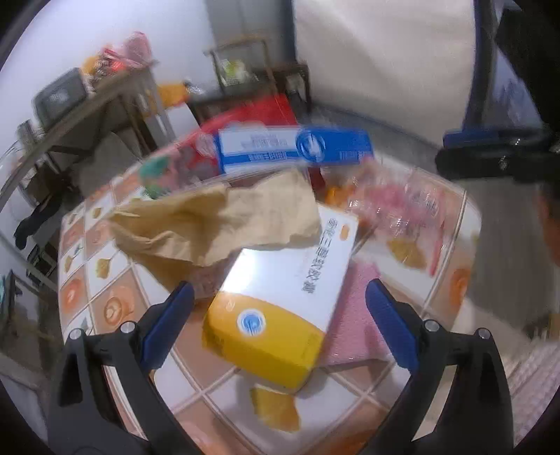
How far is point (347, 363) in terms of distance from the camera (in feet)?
0.489

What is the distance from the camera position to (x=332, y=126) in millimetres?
1391

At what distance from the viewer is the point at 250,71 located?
1.371m

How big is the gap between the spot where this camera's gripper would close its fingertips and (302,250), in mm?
29

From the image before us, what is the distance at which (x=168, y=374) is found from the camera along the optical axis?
152 millimetres

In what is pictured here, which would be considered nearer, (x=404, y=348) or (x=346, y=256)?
(x=404, y=348)

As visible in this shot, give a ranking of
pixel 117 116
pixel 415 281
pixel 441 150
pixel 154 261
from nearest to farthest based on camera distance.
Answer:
1. pixel 441 150
2. pixel 154 261
3. pixel 415 281
4. pixel 117 116

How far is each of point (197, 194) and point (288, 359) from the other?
137 millimetres

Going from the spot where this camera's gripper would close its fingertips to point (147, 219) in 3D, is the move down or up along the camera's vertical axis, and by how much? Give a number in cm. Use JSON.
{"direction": "up", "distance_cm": 3.9}

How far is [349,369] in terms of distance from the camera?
0.145 meters

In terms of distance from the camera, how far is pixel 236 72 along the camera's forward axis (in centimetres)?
151.3

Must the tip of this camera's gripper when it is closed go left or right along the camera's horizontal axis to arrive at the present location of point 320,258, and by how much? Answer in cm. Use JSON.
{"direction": "right", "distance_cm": 2.7}

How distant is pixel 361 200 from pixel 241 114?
0.572 feet

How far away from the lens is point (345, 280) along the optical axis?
0.557ft

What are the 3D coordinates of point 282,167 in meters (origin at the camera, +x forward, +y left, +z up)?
(0.218, -0.002, 0.059)

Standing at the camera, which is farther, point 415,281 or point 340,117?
point 340,117

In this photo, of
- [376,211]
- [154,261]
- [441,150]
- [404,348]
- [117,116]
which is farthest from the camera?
[117,116]

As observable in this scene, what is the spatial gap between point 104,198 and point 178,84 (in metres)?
1.808

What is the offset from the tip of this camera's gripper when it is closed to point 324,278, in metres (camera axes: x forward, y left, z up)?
(0.007, -0.029, 0.000)

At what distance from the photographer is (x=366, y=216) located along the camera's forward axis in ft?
0.718

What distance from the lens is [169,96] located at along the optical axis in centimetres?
147.1

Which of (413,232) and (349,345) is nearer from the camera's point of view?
(349,345)

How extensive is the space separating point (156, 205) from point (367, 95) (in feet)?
5.363

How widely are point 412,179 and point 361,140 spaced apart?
9.9 cm

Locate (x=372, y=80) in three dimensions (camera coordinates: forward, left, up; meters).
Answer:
(1.175, -0.640, 1.016)

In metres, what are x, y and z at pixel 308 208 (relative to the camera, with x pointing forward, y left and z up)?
(0.161, -0.020, 0.012)

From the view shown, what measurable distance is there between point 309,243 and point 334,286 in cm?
3.5
